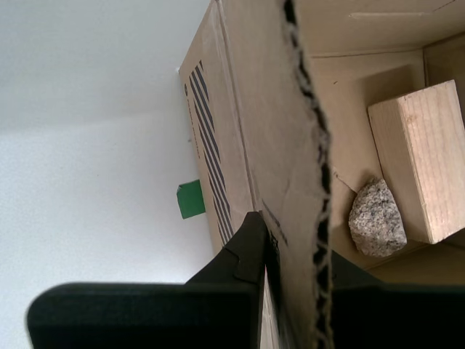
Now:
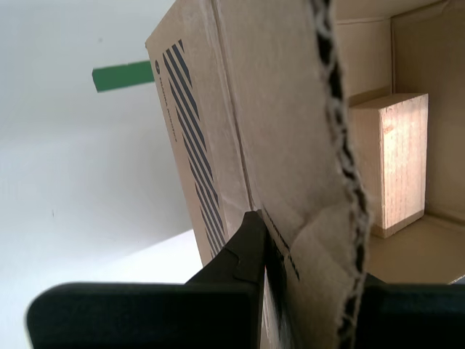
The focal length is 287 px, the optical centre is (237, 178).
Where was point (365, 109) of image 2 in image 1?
moved
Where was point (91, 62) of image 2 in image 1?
out of view
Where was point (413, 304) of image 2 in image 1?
on the gripper
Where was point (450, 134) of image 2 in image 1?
out of view
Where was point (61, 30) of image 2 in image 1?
out of view
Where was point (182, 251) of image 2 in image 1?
hidden
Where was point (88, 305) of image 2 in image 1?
on the gripper
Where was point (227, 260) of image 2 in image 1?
on the gripper
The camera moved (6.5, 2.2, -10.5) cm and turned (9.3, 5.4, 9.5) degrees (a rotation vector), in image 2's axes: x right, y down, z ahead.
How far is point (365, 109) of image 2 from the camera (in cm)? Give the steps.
Same point in image 1: it moved, so can't triangulate
Depth by eye ≈ 23.0 cm
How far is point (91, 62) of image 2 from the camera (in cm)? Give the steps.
Same point in image 1: out of view, so can't triangulate
Depth by eye ≈ 31.0 cm
